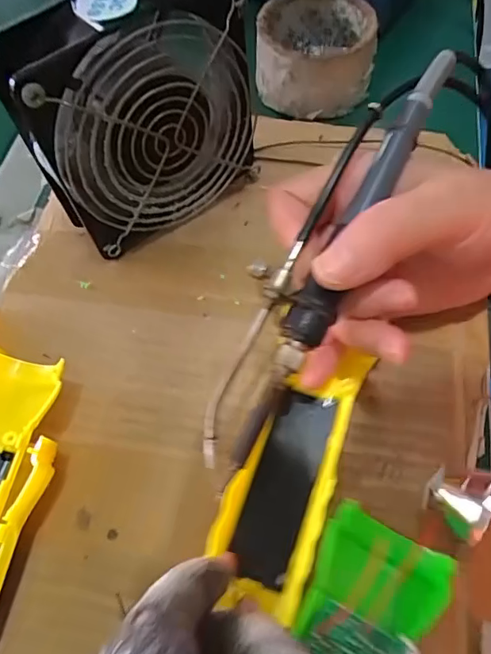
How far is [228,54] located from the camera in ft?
0.841

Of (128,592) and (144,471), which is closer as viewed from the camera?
(128,592)

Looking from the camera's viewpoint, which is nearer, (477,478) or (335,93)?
(477,478)

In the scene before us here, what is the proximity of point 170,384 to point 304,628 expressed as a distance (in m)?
0.134

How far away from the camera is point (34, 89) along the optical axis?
209 millimetres

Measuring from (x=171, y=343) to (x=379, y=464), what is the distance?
0.129 metres

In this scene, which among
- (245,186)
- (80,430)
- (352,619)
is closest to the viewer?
(352,619)

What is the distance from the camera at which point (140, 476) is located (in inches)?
9.56

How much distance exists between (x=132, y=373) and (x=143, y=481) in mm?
59

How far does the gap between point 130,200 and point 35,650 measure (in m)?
0.224

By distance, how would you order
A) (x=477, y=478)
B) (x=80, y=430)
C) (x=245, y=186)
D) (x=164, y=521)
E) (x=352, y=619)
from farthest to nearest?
(x=245, y=186)
(x=80, y=430)
(x=164, y=521)
(x=477, y=478)
(x=352, y=619)

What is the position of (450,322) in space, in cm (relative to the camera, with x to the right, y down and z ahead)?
(11.7, -0.2, 27.5)

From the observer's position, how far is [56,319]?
29.4 cm

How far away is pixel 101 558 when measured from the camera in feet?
0.736

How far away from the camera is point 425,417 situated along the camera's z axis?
250 mm

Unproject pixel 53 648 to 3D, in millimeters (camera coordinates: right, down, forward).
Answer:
(-83, 139, 210)

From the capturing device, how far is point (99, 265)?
30.9 centimetres

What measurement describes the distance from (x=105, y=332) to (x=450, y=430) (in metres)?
0.198

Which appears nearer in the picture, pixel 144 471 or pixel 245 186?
pixel 144 471

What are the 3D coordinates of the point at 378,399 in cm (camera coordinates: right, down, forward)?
(7.0, 3.8, 25.4)

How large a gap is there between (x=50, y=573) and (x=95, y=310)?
142 millimetres

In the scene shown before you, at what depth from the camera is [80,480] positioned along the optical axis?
0.243 meters

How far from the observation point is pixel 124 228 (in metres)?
0.293
